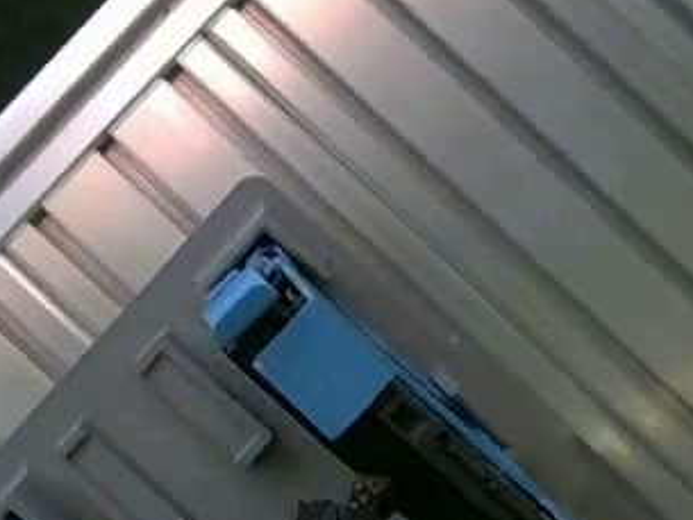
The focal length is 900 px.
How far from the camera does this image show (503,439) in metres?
0.374

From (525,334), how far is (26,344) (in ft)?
0.662

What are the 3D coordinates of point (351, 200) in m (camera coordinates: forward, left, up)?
(0.363, -0.001, 0.024)

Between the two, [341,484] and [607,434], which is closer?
[341,484]

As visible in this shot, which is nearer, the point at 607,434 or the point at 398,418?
the point at 398,418

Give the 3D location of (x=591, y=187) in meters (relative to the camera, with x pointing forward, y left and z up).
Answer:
(0.372, -0.099, 0.030)

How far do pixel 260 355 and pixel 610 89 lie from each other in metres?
0.227

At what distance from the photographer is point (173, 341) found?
34.6 cm

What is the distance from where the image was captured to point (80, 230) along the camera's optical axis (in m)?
0.355

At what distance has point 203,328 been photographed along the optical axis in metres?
0.352

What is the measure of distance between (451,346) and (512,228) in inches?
2.11

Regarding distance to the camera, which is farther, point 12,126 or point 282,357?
point 12,126

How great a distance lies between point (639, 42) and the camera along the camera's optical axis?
1.207 feet

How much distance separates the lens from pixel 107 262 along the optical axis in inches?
14.04

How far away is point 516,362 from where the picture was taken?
0.375 metres

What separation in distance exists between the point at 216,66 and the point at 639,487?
24.1 cm

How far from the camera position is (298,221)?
13.97 inches

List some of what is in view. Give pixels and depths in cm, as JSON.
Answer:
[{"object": "holder", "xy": [123, 428], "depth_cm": 35.3}, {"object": "disk", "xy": [341, 371], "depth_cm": 20.8}]
